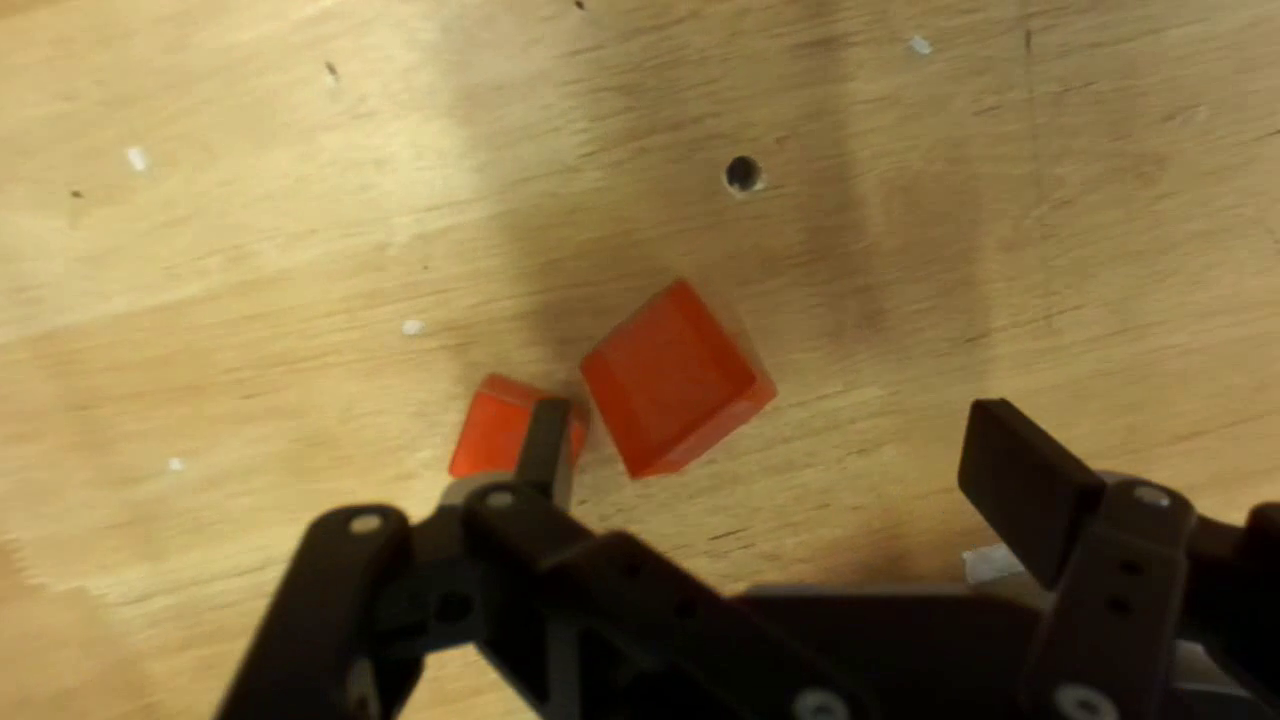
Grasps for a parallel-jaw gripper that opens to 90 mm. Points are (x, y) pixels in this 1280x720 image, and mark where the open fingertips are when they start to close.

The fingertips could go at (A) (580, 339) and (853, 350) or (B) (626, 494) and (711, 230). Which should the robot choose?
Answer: B

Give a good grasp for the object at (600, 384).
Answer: [[603, 295], [738, 453]]

